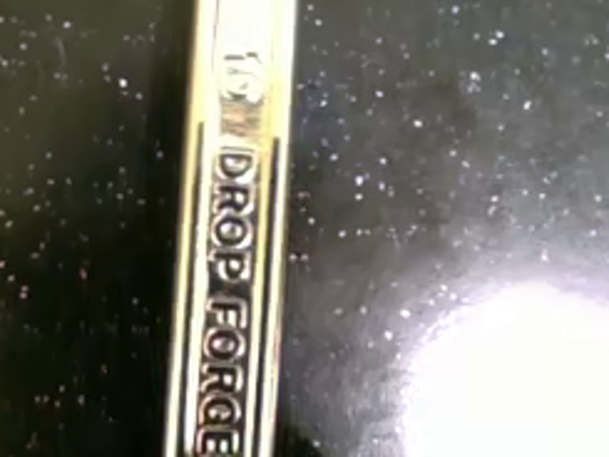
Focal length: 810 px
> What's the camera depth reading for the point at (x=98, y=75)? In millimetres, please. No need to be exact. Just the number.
89
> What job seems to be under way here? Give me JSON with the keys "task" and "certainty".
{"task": "possibly viewing or approaching a metal tool lying on a dark speckled surface", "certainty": "low, since no action is clearly visible"}
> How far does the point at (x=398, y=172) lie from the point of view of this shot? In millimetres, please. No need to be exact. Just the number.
95
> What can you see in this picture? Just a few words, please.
A shiny metal bar with raised lettering, a dark speckled surface, and a bright glare.
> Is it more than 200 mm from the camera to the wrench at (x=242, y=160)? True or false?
false
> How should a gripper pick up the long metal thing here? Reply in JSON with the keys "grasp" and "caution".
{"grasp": "close the fingers across its narrow width, on the two long sides", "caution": "the metal looks smooth and shiny, so hold it firmly to avoid slipping"}
